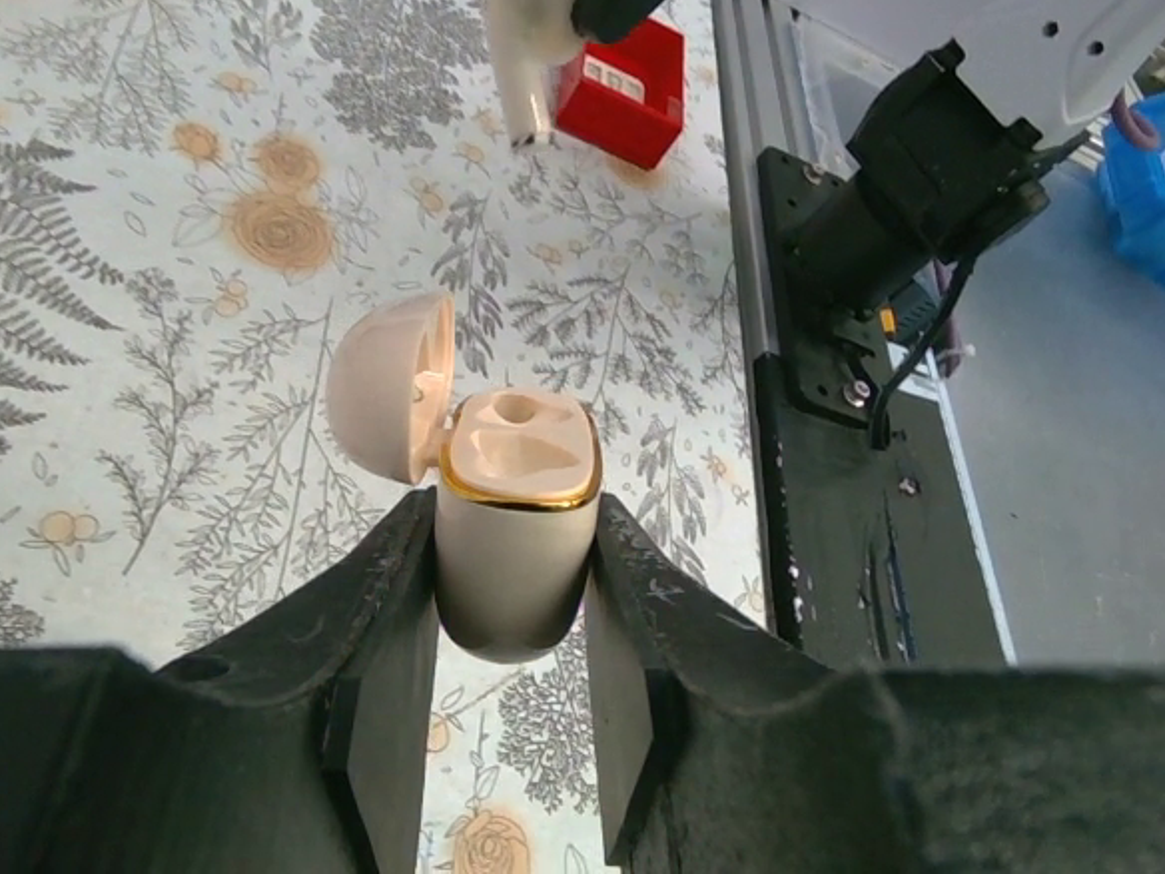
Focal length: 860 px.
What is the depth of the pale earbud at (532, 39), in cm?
12.5
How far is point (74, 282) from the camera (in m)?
0.311
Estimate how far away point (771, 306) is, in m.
0.471
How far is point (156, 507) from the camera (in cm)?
28.2
